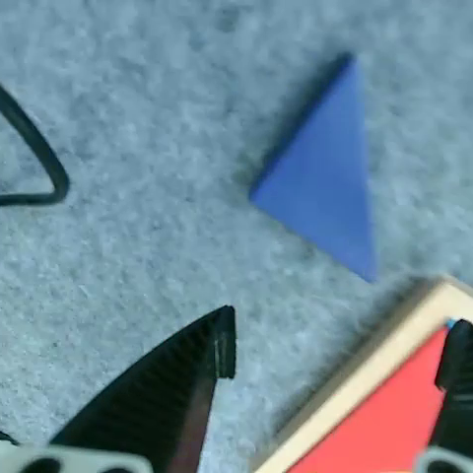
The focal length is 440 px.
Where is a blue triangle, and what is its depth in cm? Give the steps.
Location: (311, 187)
Edges: (260, 178), (366, 169)
Span in pixels = √((366 − 260)² + (178 − 169)²) = 106 px
True span ≈ 2.8 cm
Distance from the camera = focal length × true span ÷ span in pixels = 440 × 2.8 ÷ 106 = 11.6 cm
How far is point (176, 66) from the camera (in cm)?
11.8
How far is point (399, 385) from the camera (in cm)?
15.1
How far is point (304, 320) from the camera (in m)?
0.15
